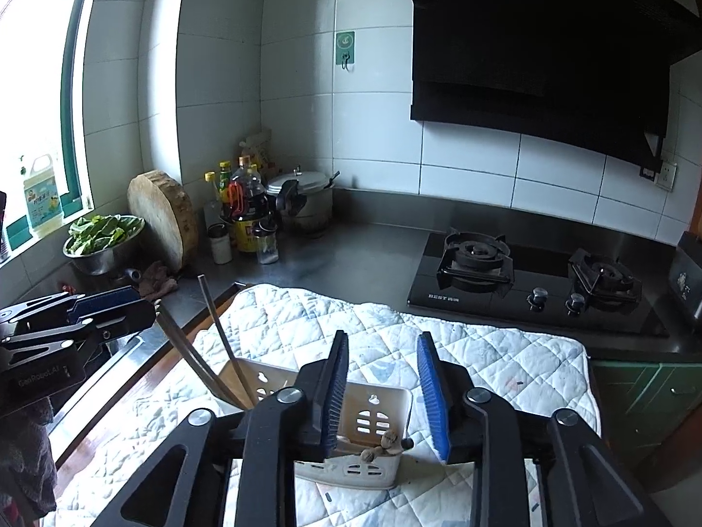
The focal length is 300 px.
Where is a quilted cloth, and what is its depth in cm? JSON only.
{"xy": [417, 521], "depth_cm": 24.4}
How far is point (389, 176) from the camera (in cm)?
102.3
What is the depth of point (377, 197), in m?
1.040
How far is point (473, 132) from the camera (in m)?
0.870
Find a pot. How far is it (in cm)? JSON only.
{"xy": [301, 193], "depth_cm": 87.6}
